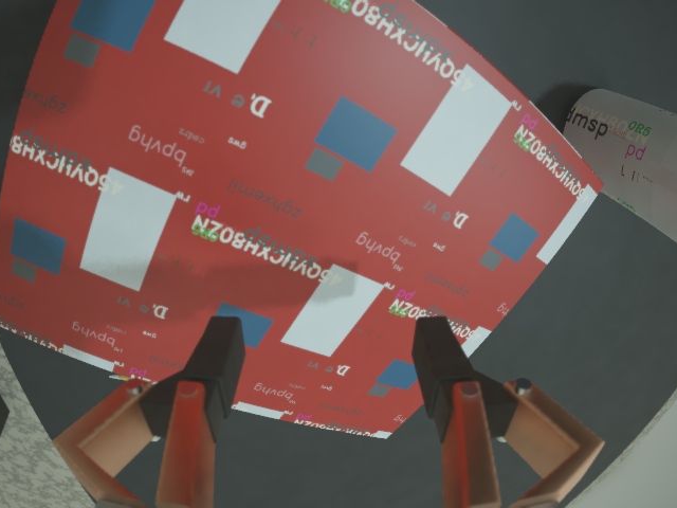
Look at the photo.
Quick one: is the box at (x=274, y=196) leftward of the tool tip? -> yes
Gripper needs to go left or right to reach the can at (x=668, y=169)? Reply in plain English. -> Hmm, right.
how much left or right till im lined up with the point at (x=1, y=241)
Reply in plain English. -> 12.8 cm to the left, roughly.
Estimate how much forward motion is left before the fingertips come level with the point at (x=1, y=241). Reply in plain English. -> Roughly 0.8 cm.
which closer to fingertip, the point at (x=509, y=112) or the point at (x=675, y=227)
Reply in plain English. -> I'd say the point at (x=509, y=112).
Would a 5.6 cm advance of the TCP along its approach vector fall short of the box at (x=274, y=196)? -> no
